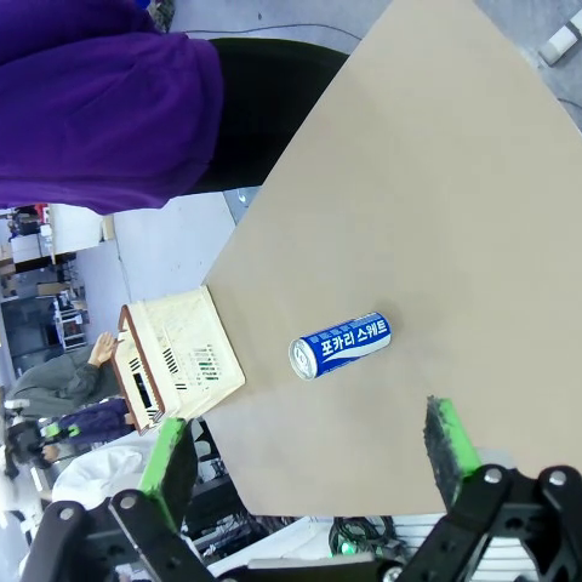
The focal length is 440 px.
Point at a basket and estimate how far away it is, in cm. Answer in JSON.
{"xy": [175, 363], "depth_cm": 89.2}
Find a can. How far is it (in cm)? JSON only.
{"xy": [325, 351], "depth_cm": 50.8}
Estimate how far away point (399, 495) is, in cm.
63.5
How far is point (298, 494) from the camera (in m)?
0.90
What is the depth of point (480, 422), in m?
0.49
